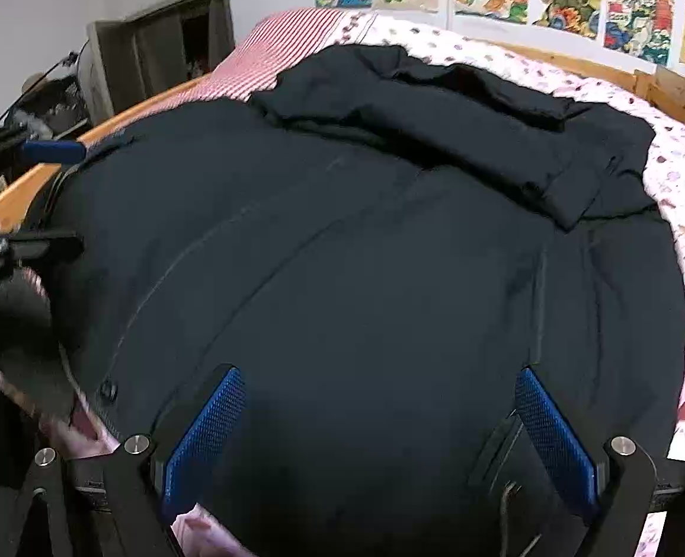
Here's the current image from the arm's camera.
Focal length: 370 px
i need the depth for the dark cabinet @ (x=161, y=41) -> 166.9 cm
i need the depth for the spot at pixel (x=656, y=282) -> 18.0 cm
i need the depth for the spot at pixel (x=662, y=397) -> 13.1 cm
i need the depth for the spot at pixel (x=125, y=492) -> 5.8 cm
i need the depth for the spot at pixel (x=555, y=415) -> 7.9 cm
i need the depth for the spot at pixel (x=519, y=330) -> 17.5 cm
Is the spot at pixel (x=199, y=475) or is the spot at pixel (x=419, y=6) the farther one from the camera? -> the spot at pixel (x=419, y=6)
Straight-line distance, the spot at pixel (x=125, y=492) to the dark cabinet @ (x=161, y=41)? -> 241.0 cm
